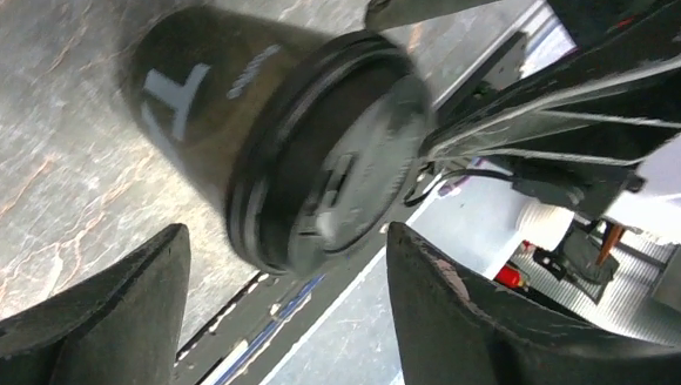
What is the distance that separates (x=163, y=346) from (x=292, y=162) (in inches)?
2.22

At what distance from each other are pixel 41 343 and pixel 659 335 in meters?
4.49

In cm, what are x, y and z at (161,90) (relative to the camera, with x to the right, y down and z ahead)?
(-6.4, -3.6, 17.3)

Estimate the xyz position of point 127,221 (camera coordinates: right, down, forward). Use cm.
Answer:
(-10.3, 1.4, 23.7)

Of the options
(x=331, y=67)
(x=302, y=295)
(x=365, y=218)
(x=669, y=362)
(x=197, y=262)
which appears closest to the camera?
(x=669, y=362)

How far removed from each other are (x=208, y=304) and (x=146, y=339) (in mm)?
230

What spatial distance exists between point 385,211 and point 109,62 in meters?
0.12

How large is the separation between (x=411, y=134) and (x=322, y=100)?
0.144 feet

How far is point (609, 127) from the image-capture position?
18.6 cm

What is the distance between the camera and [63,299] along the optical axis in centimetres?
8.6

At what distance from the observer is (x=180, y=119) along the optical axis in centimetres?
16.3

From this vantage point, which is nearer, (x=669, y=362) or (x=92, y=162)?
(x=669, y=362)

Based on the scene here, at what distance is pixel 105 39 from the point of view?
185mm

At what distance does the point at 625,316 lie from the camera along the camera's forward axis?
3869 millimetres

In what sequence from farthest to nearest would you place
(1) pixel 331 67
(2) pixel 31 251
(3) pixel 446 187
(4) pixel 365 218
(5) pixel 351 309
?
(3) pixel 446 187
(5) pixel 351 309
(2) pixel 31 251
(4) pixel 365 218
(1) pixel 331 67

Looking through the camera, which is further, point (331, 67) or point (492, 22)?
point (492, 22)

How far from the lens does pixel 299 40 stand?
0.528 ft

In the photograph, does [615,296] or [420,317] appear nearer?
[420,317]

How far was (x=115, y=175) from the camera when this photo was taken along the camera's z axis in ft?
0.72

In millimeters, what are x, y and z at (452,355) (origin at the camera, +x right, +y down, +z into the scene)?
(19, 27, 89)

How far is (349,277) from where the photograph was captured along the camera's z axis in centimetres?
46.3

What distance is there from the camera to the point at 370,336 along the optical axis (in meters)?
0.58

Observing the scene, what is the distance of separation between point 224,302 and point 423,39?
23.1 cm
